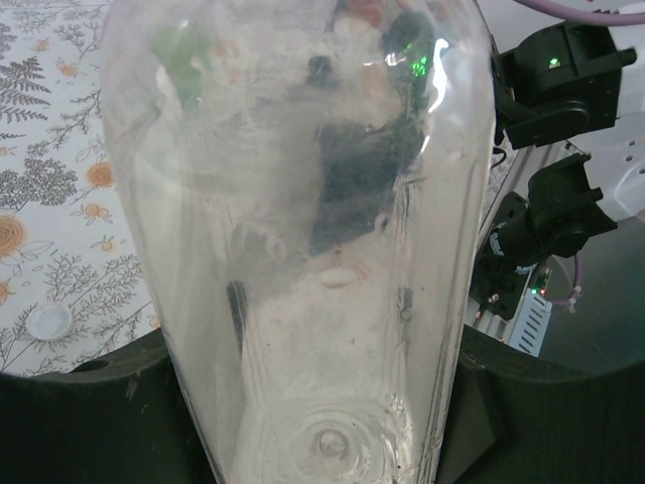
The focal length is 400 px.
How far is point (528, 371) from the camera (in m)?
0.068
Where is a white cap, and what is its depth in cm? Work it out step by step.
Pixel: (48, 321)
Edges: (45, 305), (54, 341)
Span in the image = √((54 − 45)² + (341 − 305)²) = 37 px
Actual span ≈ 3.1 cm
Distance from the camera = focal length × actual span ÷ span in the image = 400 × 3.1 ÷ 37 = 33.5 cm
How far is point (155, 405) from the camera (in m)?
0.073
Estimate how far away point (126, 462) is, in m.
0.067
